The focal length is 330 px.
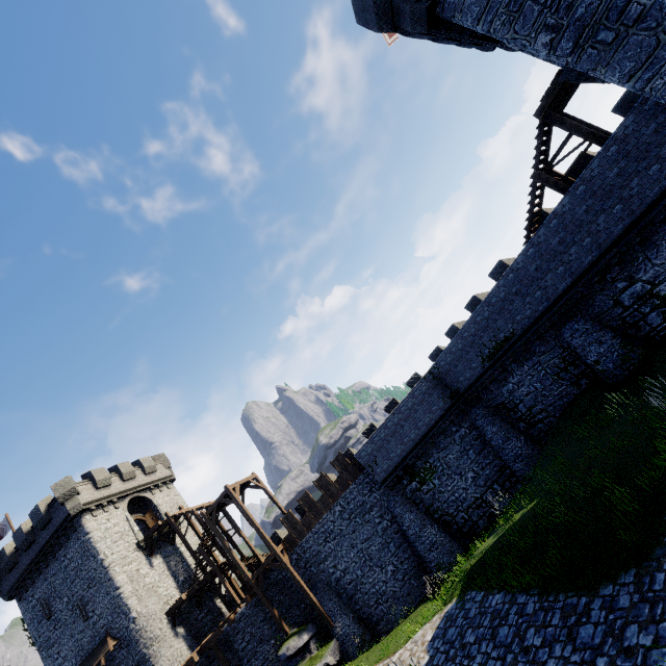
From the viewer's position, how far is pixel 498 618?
9.16 m

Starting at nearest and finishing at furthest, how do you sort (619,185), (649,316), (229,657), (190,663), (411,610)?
(619,185), (649,316), (411,610), (190,663), (229,657)

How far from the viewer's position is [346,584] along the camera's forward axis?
2330 cm

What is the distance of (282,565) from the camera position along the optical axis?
23750mm

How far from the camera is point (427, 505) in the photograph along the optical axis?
2244cm

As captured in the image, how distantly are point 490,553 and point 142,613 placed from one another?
26.2 metres

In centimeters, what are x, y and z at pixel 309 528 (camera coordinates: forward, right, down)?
(2464, -173, 1444)

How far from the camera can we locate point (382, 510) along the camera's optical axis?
23281mm

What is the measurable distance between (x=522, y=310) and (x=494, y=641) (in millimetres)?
13543

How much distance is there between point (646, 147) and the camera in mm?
11656

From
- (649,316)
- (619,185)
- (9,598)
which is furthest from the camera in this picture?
(9,598)

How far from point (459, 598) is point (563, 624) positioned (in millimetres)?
5640

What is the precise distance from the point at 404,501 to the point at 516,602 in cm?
1413

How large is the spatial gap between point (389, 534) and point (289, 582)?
856 cm

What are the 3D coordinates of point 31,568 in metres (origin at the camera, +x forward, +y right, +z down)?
(27.38, -24.77, 19.38)

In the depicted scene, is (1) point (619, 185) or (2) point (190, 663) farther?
(2) point (190, 663)

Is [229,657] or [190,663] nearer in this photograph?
[190,663]

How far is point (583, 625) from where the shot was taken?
6785mm

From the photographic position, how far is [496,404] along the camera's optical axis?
21.1 metres

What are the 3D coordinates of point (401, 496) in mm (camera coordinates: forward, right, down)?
(22812, 4669, 11228)

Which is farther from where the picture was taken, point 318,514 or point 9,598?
point 9,598

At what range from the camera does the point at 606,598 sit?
682cm

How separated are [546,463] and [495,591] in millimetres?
7605
